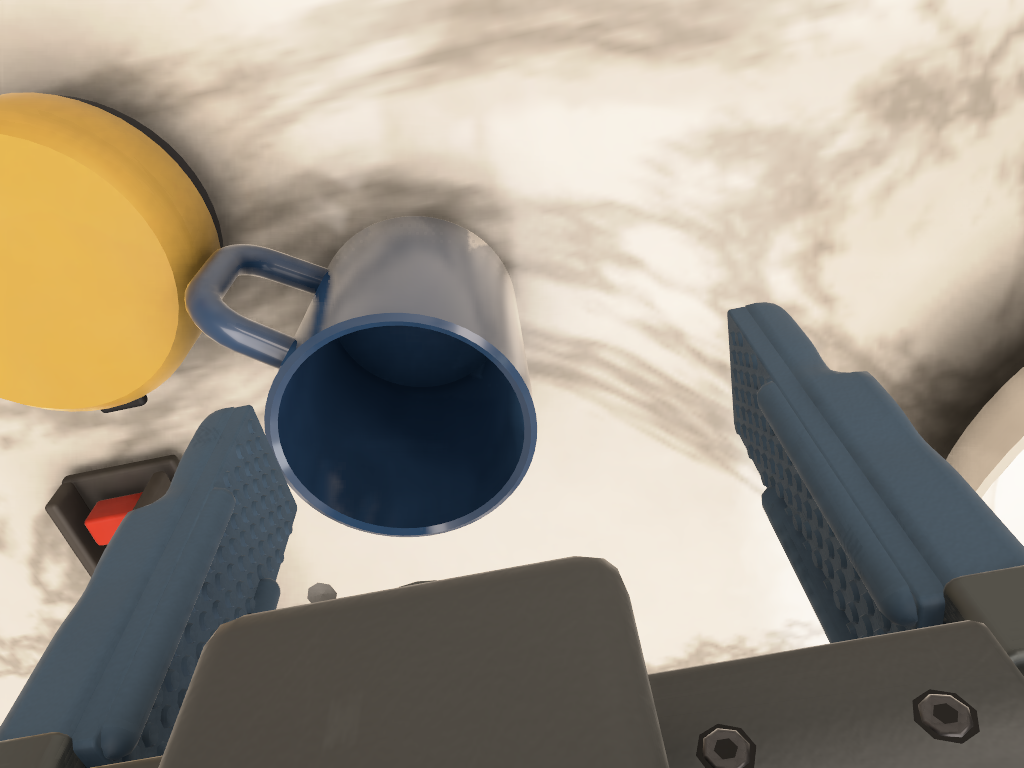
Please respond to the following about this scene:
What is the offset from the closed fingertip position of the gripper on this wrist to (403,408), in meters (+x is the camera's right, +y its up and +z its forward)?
(-0.042, -0.004, 0.160)

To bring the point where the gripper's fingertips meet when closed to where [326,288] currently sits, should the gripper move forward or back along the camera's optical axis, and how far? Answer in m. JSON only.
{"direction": "forward", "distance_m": 0.100}

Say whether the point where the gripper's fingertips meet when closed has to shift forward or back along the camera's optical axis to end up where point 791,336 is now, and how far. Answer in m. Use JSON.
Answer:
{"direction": "back", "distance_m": 0.025}

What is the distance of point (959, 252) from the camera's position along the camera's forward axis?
320 millimetres

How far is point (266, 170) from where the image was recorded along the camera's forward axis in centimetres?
28.9

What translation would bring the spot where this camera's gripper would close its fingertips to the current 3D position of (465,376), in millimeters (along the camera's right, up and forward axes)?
(-17, 9, 174)

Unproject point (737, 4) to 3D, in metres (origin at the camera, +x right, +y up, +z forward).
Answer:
(0.079, 0.132, 0.268)

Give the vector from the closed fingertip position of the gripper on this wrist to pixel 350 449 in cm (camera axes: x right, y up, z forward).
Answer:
(-5.6, -1.8, 12.3)

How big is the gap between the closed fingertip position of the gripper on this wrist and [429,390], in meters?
0.176

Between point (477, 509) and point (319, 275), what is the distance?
4.19 inches

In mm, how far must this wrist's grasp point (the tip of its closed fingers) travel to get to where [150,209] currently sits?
151

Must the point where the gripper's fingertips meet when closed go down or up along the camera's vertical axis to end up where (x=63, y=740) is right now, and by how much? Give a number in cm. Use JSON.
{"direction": "down", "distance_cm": 3.5}

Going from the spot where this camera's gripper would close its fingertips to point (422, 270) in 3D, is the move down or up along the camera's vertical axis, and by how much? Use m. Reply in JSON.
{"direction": "up", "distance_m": 0.043}

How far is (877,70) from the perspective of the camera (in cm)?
28.1

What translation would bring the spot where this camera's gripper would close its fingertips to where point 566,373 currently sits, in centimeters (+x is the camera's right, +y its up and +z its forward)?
(2.7, 1.1, 18.3)

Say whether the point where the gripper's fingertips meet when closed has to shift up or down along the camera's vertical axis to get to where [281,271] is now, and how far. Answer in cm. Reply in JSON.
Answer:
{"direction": "up", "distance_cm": 4.7}

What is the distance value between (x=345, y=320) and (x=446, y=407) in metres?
0.105

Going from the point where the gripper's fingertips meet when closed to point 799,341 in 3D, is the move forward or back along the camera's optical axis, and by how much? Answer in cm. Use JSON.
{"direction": "back", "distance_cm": 2.6}

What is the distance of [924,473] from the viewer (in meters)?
0.099

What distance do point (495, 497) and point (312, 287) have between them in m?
0.106
